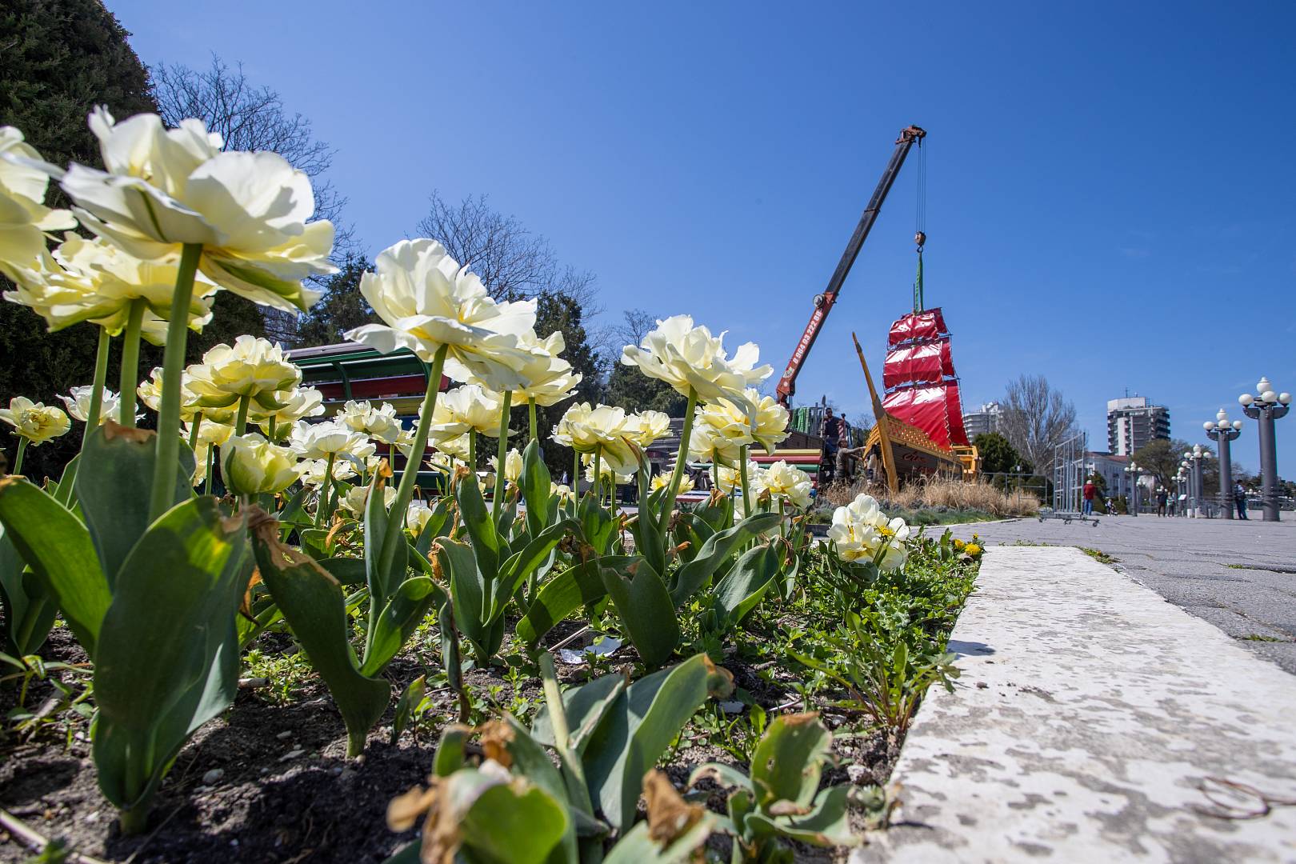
Judging by the image, how wide do you think the green tulip leaf located at (169,646) is in centimeters? Format: JSON
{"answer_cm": 6.4}

how long is the thing, the cream tulip flower located at (205,207)
Report lengths in centimeters. Format: JSON
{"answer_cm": 13.0}

